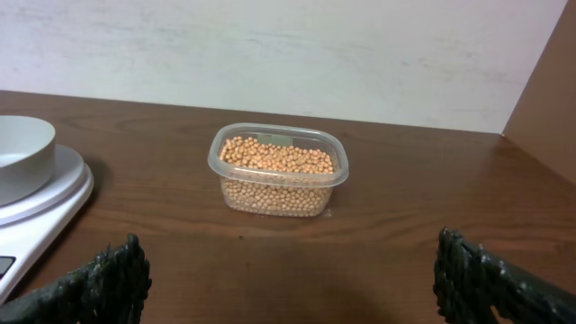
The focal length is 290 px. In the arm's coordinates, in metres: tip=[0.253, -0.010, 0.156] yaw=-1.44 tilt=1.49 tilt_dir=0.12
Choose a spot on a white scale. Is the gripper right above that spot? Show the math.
White scale: pixel (34, 217)
Where the gripper would land: below the picture
Gap right in the picture ~ -0.228 m
Gap up in the picture ~ 0.146 m
Picture right, in the arm's axes = (cos(yaw), sin(yaw)) = (cos(-1.44), sin(-1.44)) = (0.130, -0.991)
Picture up, in the arm's axes = (-sin(yaw), cos(yaw)) = (0.991, 0.130)
Move = gap right * picture right + gap up * picture up = -0.228 * (0.130, -0.991) + 0.146 * (0.991, 0.130) = (0.115, 0.245) m
New position = tip + move = (0.253, -0.010) + (0.115, 0.245) = (0.368, 0.235) m
Length of the move = sqrt(0.115**2 + 0.245**2) = 0.271 m
Lined up (within 0.02 m)? 0.271 >= 0.02, so no
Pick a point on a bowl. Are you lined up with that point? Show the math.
Bowl: pixel (27, 133)
Where the gripper would land: below the picture
Gap right in the picture ~ -0.275 m
Gap up in the picture ~ 0.220 m
Picture right, in the arm's axes = (cos(yaw), sin(yaw)) = (cos(-1.44), sin(-1.44)) = (0.130, -0.991)
Picture up, in the arm's axes = (-sin(yaw), cos(yaw)) = (0.991, 0.130)
Move = gap right * picture right + gap up * picture up = -0.275 * (0.130, -0.991) + 0.220 * (0.991, 0.130) = (0.182, 0.301) m
New position = tip + move = (0.253, -0.010) + (0.182, 0.301) = (0.435, 0.291) m
Length of the move = sqrt(0.182**2 + 0.301**2) = 0.352 m
Lined up (within 0.02 m)? 0.352 >= 0.02, so no
